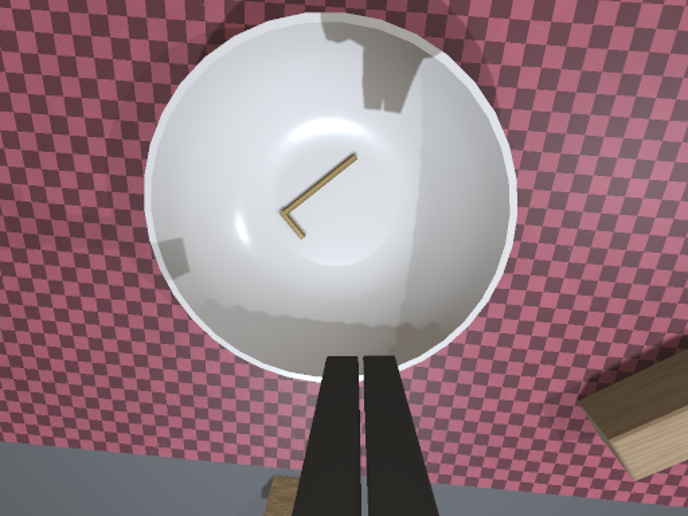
In order to align with the hex key at (311, 192), should the arm translate left or right? Left.
The block at (644, 417): how far in front of the fingers, along the direction the hand points? 9.3 cm.
Distance from the end of the fingers to the point at (50, 331), please. 23.5 cm.
Give the straight-line distance between the bowl at (364, 229) and the tool tip. 11.6 cm.
